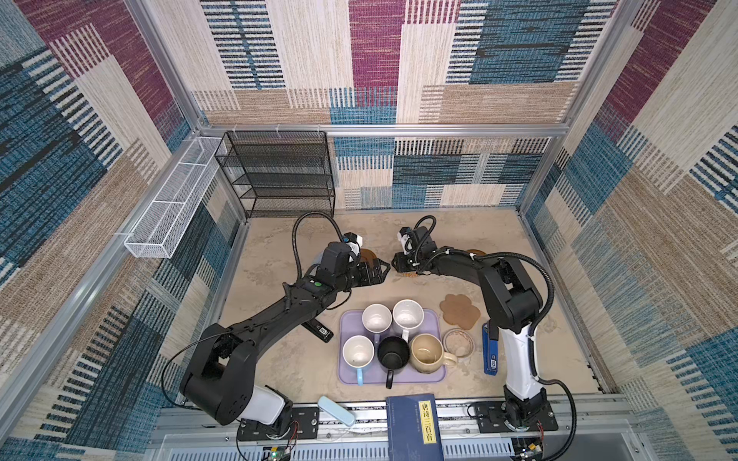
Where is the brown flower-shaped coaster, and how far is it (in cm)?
(458, 310), 93.4 cm
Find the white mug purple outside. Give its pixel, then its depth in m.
(377, 319), 0.900 m
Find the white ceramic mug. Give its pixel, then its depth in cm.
(408, 315), 91.1 cm
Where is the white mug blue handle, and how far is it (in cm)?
(358, 351), 84.9 cm
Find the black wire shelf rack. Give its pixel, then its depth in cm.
(274, 173), 111.3 cm
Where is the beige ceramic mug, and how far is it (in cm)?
(427, 355), 84.5 cm
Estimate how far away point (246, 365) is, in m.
0.428
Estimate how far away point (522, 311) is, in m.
0.568
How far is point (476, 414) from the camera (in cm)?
75.3
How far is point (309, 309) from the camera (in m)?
0.589
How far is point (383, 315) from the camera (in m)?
0.875
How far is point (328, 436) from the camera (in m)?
0.730
